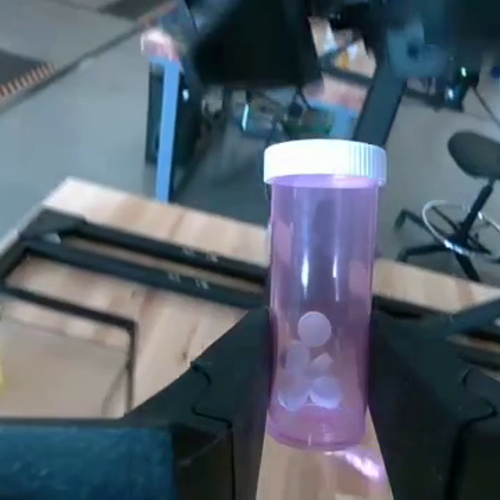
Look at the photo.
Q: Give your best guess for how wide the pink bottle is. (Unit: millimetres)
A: about 22 mm
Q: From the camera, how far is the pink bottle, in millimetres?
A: about 94 mm
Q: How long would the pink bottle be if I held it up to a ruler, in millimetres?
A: about 65 mm
